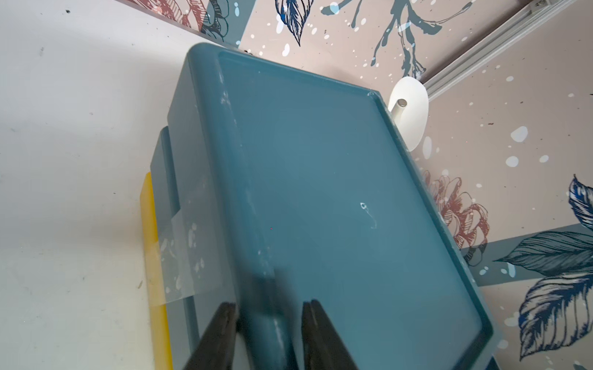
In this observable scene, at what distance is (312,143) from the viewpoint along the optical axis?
16.0 cm

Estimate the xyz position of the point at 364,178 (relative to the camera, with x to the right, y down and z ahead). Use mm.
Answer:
(47, -5, 179)

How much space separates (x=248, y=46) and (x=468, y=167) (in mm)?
644

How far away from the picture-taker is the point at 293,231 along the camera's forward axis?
0.122 meters

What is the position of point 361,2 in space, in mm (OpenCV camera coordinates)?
(137, -372, 529)

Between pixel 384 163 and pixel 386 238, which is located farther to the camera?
pixel 384 163

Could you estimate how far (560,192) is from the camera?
0.582 meters

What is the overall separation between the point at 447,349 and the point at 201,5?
1.884 feet

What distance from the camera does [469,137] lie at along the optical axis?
27.93 inches

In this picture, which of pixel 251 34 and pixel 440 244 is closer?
pixel 440 244

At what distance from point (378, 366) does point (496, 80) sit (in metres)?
0.799

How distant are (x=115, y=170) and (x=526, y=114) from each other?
0.845 meters

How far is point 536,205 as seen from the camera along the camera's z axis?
60.9 cm

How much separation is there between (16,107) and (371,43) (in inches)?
27.05

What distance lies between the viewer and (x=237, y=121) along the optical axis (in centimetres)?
13.3

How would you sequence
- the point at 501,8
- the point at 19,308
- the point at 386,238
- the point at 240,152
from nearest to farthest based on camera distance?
the point at 240,152 < the point at 386,238 < the point at 19,308 < the point at 501,8

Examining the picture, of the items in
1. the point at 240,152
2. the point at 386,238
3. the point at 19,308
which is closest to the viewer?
the point at 240,152

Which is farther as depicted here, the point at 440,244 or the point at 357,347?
the point at 440,244

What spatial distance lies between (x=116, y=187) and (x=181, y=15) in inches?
14.26

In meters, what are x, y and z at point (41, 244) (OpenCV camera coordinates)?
(-0.246, 0.054, 0.213)

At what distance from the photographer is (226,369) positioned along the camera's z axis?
0.248 feet

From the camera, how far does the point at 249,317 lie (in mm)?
85

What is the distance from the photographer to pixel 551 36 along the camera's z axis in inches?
23.71
